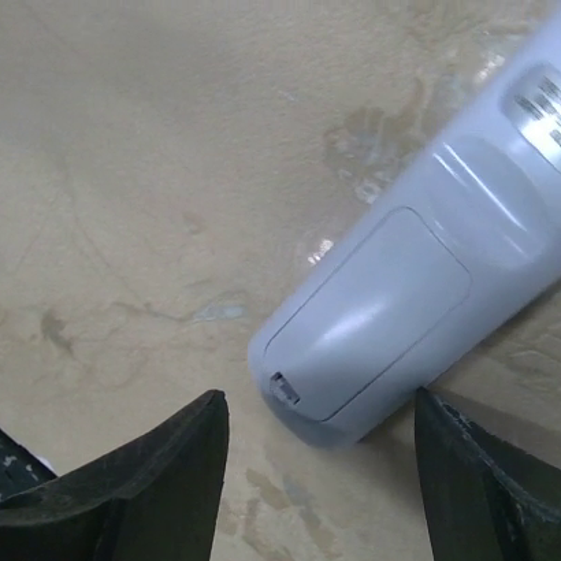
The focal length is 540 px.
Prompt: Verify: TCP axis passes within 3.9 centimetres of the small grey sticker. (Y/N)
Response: N.

